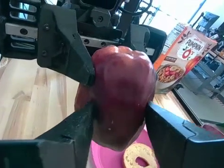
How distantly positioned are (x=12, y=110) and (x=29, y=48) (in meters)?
0.244

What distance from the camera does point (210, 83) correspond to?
11.027ft

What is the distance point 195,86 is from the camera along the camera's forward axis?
3.599 metres

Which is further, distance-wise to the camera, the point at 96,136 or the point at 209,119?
the point at 209,119

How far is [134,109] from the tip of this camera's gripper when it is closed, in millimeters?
11

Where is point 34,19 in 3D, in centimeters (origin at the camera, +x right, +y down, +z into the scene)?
(-7.3, -6.1, 14.2)

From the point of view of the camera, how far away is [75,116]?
0.259 ft

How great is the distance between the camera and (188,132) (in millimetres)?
66

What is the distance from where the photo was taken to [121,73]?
9.5 centimetres

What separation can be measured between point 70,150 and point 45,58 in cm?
10.7

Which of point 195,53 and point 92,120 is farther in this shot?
point 195,53

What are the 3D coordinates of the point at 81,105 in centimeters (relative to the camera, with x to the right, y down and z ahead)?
(-2.2, 1.6, 11.0)

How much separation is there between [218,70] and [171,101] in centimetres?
295.0

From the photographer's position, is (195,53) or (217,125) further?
(217,125)

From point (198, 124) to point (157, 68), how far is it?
0.306 metres

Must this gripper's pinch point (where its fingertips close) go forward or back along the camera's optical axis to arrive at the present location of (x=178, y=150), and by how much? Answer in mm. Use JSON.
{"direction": "back", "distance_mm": 41}

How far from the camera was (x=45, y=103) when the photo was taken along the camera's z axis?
15.15 inches

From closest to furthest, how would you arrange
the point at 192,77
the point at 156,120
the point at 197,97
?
the point at 156,120 → the point at 197,97 → the point at 192,77

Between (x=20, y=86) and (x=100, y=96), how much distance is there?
0.371m

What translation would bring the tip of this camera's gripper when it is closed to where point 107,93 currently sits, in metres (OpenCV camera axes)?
(-0.011, -0.012, -0.012)

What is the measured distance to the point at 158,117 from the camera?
86 mm

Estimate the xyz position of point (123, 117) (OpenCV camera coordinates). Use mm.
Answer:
(7, 22, 101)

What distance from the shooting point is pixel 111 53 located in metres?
0.102

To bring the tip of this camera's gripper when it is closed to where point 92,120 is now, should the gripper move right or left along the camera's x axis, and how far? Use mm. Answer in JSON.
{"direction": "left", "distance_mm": 21}

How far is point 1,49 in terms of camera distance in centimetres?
14.3

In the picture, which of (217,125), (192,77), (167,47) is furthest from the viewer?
(192,77)

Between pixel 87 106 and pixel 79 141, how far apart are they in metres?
0.029
